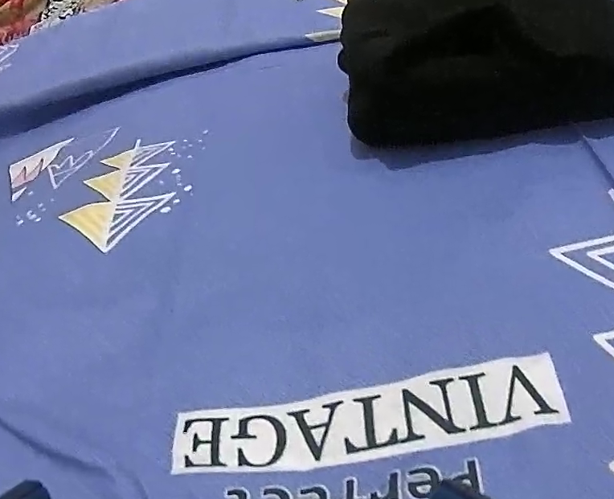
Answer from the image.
Prompt: Of the two, the surface at (522, 386) and the surface at (255, 368), which is closest to the camera?
Response: the surface at (522, 386)

Prompt: How far away does the blue printed bedsheet at (273, 278) sit from the point where this was shot (cm)?
Response: around 33.5 cm

Prompt: Does the surface at (361, 14) or the surface at (112, 393) sit farther from the camera?
Response: the surface at (361, 14)

